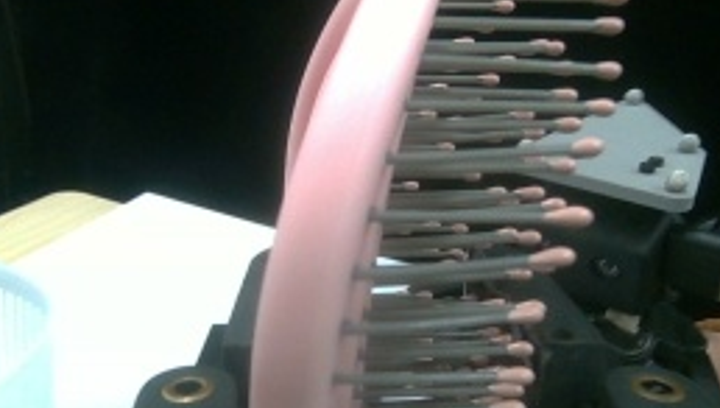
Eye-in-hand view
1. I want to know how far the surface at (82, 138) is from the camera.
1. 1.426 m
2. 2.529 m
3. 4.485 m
1.
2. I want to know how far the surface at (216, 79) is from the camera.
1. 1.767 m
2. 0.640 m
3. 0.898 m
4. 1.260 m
4.
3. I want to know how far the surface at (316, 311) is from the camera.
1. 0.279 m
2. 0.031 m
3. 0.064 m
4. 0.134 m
3.
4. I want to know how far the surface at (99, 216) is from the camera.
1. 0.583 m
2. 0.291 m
1.
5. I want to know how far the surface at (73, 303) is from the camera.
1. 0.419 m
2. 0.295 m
1.
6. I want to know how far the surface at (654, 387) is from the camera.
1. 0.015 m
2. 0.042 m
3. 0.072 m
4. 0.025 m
3.
